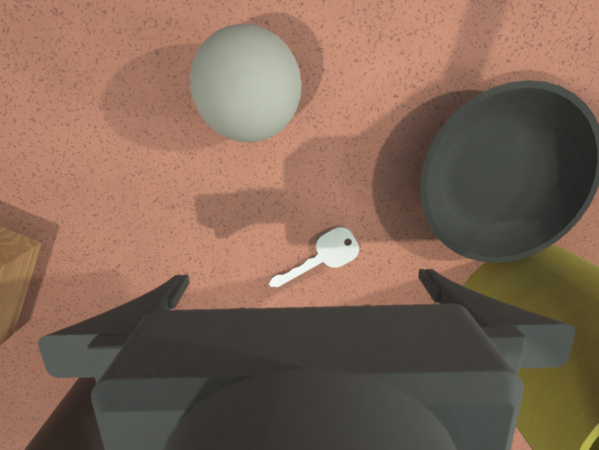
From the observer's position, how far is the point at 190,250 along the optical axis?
188mm

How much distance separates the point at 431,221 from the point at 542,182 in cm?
6.0

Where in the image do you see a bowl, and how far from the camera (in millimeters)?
[511, 171], 175 millimeters

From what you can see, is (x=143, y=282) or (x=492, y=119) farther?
(x=143, y=282)

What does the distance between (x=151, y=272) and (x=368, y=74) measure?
0.144 m

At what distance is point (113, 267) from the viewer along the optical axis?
19.0 centimetres

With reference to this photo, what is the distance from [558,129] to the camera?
16.6cm

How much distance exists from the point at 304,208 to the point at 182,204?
0.060m

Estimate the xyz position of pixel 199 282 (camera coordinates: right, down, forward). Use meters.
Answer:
(-0.053, 0.031, 0.194)

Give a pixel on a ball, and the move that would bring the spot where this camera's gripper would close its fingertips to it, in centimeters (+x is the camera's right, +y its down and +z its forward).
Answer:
(245,82), offset (-2.0, -6.9, -3.4)

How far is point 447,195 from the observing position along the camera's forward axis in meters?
0.178

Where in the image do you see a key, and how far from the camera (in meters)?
(326, 253), 0.187 meters

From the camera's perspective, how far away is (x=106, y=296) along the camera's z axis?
0.640 ft

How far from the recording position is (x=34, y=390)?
0.700 ft

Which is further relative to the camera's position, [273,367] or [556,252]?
[556,252]

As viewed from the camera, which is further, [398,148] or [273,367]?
[398,148]

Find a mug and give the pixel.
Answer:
(571,386)

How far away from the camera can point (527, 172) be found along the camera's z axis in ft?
0.576

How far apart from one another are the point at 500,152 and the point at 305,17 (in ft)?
0.353

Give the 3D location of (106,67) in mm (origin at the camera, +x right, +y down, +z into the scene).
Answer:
(-84, -68, 160)

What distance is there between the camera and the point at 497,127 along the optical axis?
0.553 ft
